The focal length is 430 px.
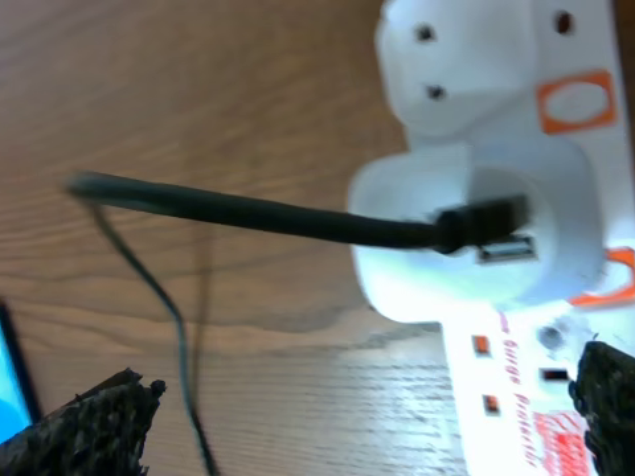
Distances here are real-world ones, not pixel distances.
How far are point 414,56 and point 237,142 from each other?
106 millimetres

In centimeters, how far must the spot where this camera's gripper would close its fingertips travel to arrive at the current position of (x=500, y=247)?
5.3

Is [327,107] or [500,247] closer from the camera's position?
[500,247]

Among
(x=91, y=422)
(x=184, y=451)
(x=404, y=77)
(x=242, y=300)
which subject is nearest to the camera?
(x=91, y=422)

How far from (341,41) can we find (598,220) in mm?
126

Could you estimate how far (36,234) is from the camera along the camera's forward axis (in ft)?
1.019

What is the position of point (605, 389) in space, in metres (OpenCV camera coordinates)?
(0.053, 0.028, 0.076)

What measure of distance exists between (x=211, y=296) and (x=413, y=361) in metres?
0.116

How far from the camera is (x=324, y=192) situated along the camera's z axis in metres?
0.196

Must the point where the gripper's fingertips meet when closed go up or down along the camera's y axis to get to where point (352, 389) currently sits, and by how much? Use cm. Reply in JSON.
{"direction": "down", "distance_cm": 3.9}

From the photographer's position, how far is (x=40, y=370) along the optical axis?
1.111 feet

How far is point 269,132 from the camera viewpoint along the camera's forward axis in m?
0.205

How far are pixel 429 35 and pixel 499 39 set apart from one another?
0.022 metres

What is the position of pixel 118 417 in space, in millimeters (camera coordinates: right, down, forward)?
(-38, 35, 85)

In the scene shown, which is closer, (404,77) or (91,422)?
(91,422)

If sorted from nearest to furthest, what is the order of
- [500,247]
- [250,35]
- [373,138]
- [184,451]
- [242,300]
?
[500,247] < [373,138] < [250,35] < [242,300] < [184,451]

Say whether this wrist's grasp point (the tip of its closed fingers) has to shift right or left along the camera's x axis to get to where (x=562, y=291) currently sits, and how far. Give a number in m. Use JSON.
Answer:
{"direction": "right", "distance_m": 0.059}

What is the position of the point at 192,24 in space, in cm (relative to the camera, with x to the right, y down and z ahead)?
(-6.2, -10.6, 21.6)

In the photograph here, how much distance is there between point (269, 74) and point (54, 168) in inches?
6.87

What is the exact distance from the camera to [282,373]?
0.226 m

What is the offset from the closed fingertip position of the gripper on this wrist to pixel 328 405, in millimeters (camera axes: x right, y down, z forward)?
(0, 49, 120)

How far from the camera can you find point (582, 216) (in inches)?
3.90

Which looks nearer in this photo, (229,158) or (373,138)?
(373,138)

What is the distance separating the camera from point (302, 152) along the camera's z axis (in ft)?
0.651

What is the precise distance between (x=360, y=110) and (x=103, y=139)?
16.5cm

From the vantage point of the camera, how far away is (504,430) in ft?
0.486

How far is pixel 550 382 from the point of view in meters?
0.138
